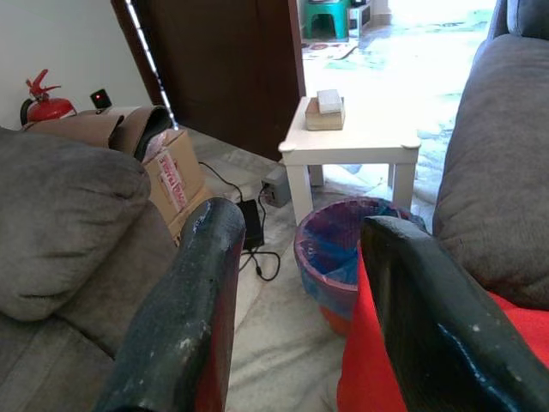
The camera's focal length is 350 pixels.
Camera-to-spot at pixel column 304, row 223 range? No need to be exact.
81 cm.

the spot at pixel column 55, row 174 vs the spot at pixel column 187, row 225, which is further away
The spot at pixel column 55, row 174.

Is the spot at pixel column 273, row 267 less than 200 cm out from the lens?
Yes.

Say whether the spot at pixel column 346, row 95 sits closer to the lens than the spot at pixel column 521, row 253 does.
No.

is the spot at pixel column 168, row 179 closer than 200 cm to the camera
Yes.

